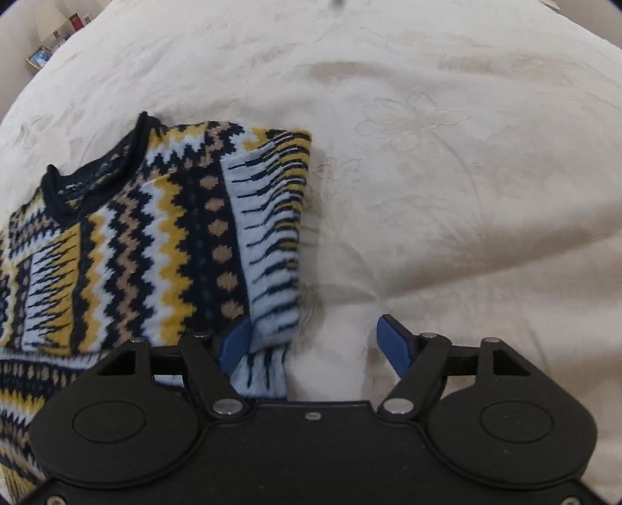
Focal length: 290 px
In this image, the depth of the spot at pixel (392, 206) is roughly 15.5 cm.
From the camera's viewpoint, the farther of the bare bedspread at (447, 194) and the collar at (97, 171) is the collar.
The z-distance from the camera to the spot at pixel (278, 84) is 19.7 cm.
